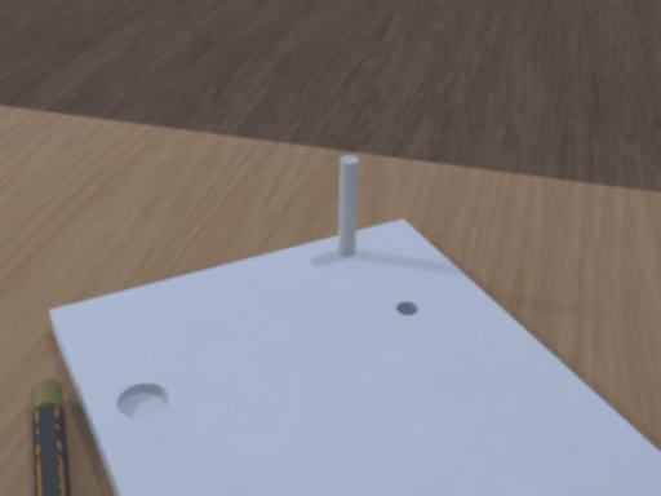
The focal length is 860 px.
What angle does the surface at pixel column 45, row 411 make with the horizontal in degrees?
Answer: About 1 degree.
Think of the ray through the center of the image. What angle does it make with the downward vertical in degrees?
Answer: About 57 degrees.
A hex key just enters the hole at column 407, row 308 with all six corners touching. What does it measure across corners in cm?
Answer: About 0.8 cm.
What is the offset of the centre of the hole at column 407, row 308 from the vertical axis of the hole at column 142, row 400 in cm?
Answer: About 9.7 cm.
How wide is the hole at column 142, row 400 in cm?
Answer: About 1.5 cm.
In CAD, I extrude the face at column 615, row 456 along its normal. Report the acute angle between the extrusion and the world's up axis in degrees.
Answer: About 0 degrees.
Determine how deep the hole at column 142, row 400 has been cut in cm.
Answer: About 0.3 cm.
